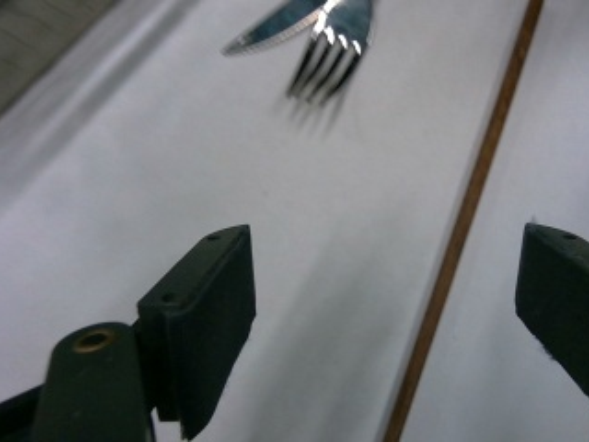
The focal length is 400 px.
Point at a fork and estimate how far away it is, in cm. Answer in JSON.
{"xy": [339, 37], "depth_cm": 17.4}
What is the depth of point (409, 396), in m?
0.135
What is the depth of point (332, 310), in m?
0.141
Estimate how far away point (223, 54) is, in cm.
16.8
